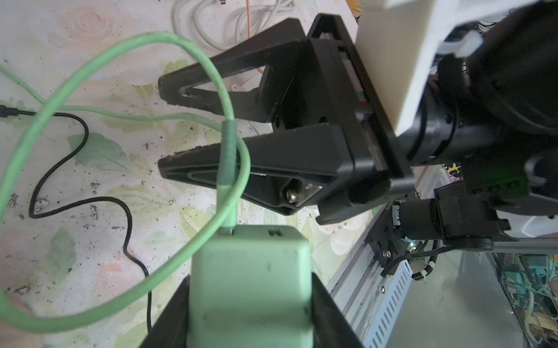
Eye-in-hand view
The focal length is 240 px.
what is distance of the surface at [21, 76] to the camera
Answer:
16.7 centimeters
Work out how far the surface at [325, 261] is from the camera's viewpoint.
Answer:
34.2 centimeters
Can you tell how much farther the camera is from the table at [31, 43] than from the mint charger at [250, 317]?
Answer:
9.8 centimeters
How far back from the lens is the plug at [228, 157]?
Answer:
8.4 centimeters
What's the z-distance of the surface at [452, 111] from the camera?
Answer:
14.2 centimeters
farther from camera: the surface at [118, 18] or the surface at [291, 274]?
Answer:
the surface at [118, 18]
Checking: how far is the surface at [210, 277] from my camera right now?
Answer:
7.4 centimeters
